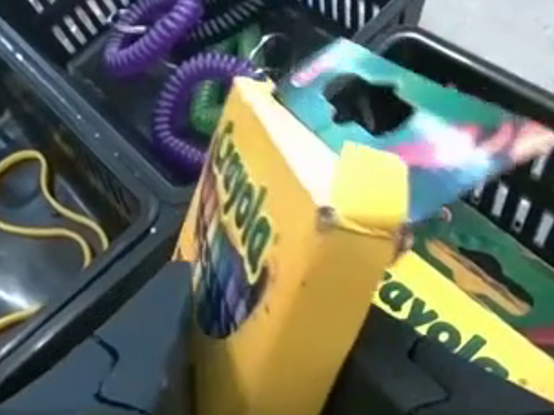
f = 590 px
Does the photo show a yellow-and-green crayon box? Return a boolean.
true
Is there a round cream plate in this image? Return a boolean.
false
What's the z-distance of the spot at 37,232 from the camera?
around 22.6 cm
